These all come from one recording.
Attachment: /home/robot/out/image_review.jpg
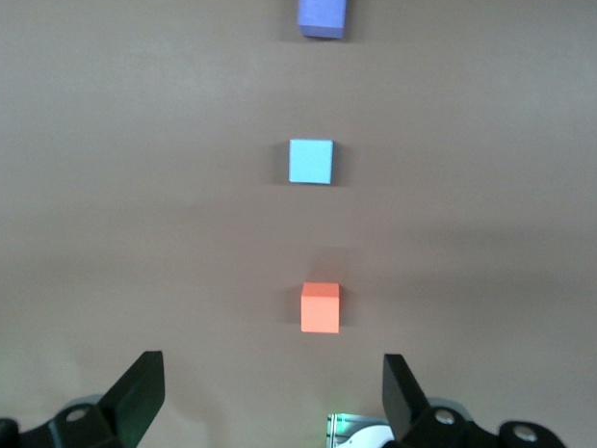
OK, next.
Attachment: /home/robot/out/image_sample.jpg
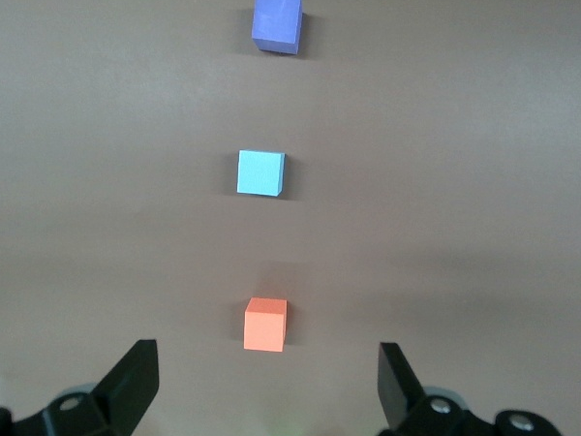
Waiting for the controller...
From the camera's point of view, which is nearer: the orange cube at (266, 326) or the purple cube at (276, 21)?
purple cube

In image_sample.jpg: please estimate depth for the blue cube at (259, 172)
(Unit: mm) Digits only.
535

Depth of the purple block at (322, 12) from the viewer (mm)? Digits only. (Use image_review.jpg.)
490

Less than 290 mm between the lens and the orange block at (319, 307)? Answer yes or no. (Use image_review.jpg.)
no

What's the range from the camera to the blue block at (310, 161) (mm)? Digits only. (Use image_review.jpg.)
541

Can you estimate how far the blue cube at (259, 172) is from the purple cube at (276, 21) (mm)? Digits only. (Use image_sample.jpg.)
203

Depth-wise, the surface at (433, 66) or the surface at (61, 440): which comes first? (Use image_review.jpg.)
surface at (61, 440)

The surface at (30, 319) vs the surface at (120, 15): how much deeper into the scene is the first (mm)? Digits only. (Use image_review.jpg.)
153

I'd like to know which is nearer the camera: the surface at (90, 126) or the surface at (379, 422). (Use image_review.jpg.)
surface at (90, 126)

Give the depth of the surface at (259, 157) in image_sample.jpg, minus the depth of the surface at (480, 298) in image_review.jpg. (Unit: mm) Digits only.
-98

